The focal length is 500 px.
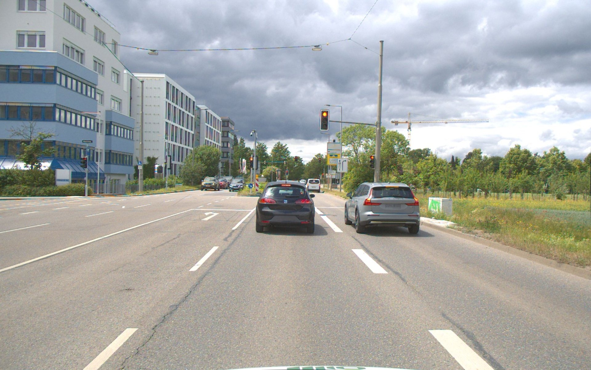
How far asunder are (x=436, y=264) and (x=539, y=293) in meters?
2.50

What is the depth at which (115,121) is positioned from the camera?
67.2 meters

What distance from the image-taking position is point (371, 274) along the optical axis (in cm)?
838

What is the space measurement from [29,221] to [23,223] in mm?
756

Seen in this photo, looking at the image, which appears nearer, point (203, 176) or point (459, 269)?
point (459, 269)

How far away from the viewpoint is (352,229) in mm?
16012

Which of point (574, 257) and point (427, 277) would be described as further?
point (574, 257)

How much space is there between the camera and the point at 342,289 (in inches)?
282

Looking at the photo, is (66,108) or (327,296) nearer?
(327,296)

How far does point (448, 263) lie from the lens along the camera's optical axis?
31.4ft

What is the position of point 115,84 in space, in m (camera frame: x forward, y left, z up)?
(69.44, 25.83, 13.04)

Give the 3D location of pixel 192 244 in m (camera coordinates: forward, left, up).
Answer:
(11.62, 2.52, -1.39)

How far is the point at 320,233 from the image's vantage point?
14.7 m

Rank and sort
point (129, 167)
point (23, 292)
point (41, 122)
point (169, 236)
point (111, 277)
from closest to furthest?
point (23, 292) → point (111, 277) → point (169, 236) → point (41, 122) → point (129, 167)

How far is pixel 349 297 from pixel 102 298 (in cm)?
322

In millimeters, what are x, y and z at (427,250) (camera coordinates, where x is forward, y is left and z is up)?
(11201, -2862, -1464)

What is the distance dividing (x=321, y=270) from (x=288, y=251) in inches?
87.7

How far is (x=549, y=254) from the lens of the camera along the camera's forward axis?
31.5 ft

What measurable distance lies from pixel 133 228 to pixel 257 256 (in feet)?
21.3

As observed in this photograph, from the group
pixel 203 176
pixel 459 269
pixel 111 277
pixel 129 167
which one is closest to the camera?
pixel 111 277

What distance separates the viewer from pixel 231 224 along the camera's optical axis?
1683 centimetres

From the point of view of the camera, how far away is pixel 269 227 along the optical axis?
14.3 metres

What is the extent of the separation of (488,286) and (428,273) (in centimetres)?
125
